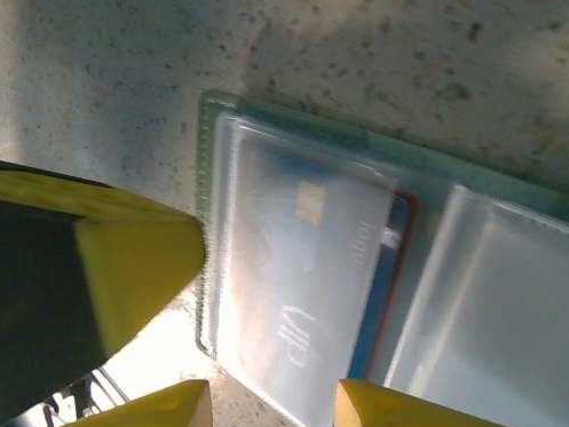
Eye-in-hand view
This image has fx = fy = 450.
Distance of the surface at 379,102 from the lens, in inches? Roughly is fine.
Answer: 4 inches
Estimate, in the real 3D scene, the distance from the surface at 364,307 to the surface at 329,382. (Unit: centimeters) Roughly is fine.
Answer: 3 centimeters
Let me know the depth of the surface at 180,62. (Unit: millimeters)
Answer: 156 millimeters
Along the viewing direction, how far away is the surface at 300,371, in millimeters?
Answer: 137 millimeters
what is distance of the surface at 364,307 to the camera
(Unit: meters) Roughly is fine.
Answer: 0.11 meters
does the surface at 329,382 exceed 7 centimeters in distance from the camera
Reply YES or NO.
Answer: YES
